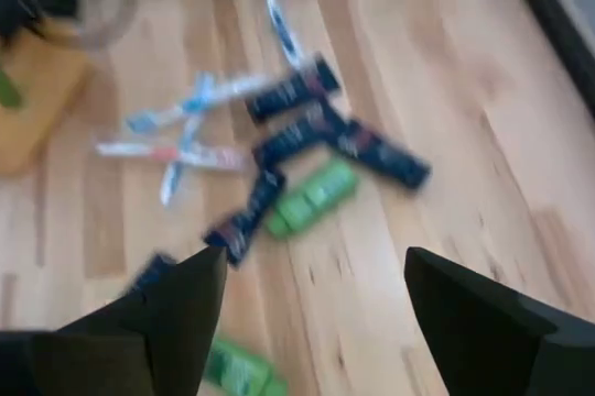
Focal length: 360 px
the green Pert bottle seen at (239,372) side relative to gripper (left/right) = Left
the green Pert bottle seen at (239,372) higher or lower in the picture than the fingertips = Lower
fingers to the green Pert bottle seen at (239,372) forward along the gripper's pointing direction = 12.8cm
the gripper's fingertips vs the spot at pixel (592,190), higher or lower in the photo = Lower
